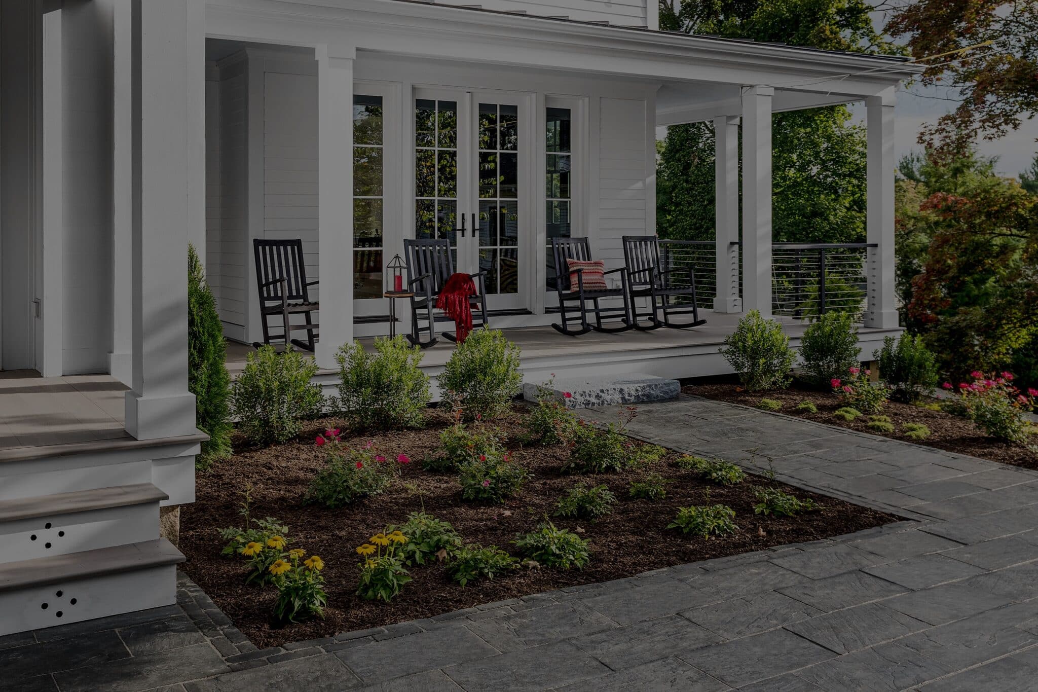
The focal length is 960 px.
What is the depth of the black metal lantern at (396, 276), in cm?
889.1
